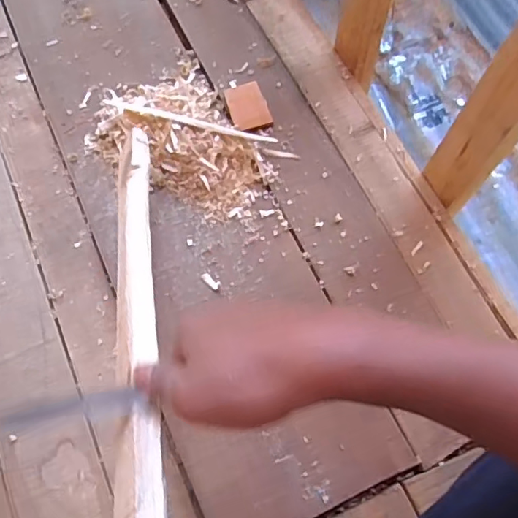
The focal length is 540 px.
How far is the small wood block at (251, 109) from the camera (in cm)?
63.5
